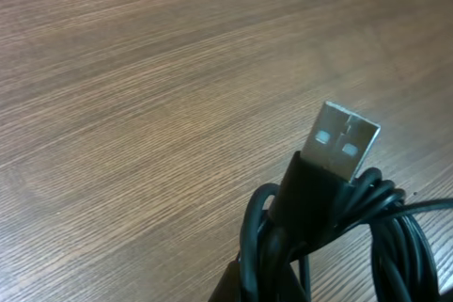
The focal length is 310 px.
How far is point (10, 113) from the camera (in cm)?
25.6
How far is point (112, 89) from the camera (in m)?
0.288
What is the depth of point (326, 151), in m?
0.099
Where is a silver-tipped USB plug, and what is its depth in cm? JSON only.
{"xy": [342, 135], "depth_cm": 9.8}
